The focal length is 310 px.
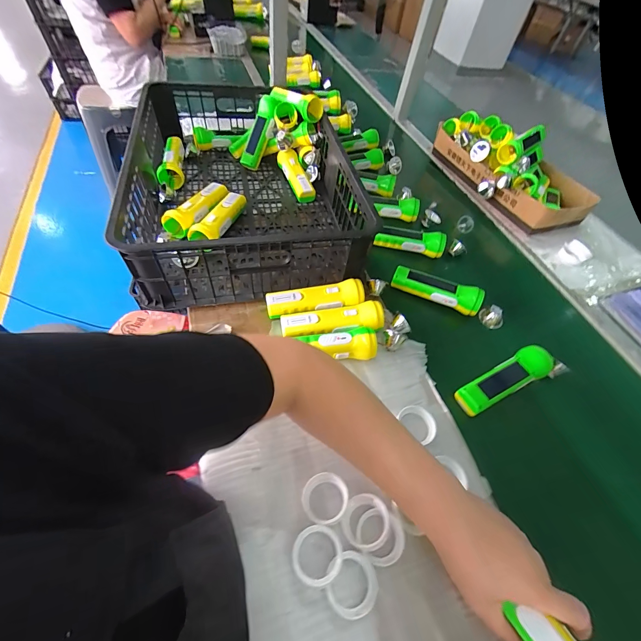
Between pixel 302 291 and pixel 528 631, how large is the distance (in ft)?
1.459

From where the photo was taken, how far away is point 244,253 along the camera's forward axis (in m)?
0.446

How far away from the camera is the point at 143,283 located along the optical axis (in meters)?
0.451

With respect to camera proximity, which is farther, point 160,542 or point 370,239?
point 370,239

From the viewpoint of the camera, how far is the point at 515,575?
0.256 metres

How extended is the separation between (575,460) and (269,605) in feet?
2.120

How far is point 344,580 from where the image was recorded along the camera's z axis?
1.095ft

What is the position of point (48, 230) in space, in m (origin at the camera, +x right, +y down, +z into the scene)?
(-1.211, -0.400, 1.385)

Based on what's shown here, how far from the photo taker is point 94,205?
1367 millimetres

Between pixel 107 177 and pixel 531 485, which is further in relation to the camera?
pixel 107 177

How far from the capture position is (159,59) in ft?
3.110

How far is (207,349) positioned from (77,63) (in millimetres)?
1245

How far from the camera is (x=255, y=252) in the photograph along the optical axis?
45.0 centimetres

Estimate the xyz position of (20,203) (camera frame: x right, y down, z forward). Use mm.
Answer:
(-1171, -455, 1213)

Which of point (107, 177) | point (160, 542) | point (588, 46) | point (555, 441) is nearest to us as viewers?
point (160, 542)

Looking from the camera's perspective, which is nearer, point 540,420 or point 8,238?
point 540,420

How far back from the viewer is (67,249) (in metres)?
1.416

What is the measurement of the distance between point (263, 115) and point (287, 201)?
179 millimetres

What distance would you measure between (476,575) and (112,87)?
1.393 meters

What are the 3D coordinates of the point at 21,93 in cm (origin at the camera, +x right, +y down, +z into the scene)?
(-125.9, -95.5, 130.9)

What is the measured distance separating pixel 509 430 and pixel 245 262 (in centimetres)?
68.1

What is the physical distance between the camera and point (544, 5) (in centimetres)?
172.3

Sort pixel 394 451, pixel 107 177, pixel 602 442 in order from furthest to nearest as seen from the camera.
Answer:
pixel 107 177 > pixel 602 442 > pixel 394 451
